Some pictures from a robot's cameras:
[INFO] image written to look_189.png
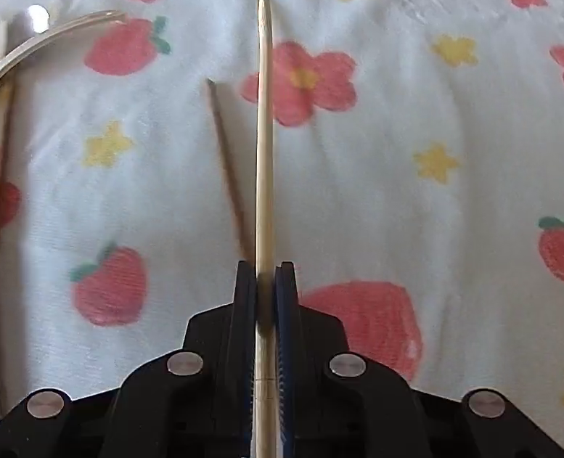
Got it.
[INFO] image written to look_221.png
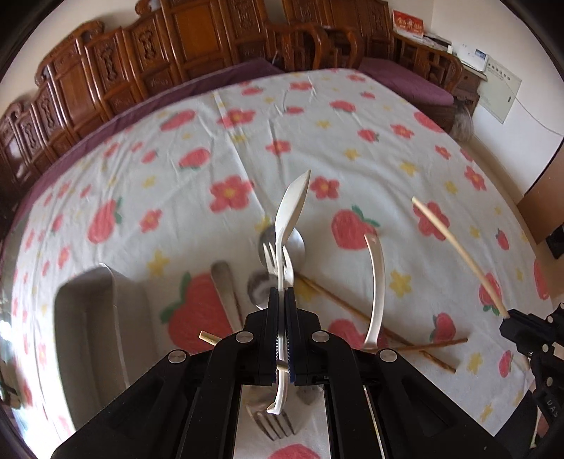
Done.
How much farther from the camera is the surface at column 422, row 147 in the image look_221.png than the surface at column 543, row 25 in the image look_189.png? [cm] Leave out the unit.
6.0
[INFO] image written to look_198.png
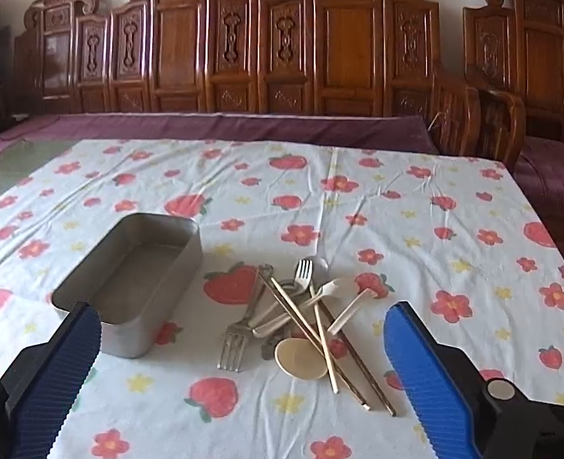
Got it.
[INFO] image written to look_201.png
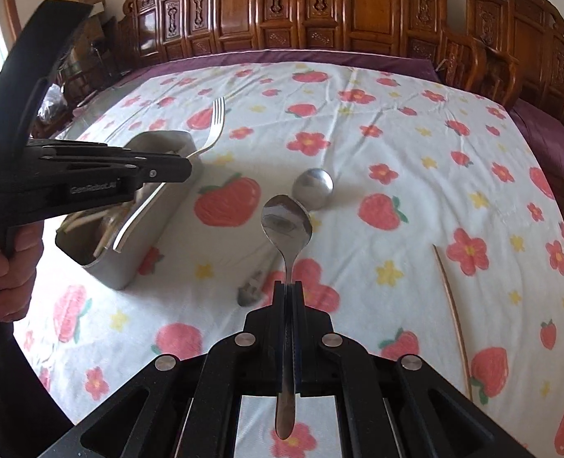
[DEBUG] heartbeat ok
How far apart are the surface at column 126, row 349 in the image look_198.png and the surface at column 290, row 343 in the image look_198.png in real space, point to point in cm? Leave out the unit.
17.1
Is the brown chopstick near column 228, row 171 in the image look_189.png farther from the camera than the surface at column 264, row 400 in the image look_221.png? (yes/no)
Yes.
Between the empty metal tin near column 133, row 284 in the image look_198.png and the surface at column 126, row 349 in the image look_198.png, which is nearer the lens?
surface at column 126, row 349 in the image look_198.png
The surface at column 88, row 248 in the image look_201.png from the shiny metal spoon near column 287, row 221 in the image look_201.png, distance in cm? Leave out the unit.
28.1
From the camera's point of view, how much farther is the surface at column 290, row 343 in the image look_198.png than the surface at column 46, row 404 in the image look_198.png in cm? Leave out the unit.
31.0
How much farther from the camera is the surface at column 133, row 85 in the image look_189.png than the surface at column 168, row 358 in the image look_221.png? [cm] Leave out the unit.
15.2
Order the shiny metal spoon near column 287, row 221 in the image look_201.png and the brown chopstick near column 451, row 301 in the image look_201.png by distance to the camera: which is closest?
shiny metal spoon
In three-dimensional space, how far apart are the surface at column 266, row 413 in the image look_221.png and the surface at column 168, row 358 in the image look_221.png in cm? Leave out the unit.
11.5
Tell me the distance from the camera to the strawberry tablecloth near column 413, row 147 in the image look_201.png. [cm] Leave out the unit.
31.2
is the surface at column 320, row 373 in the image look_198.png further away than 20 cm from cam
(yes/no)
Yes.
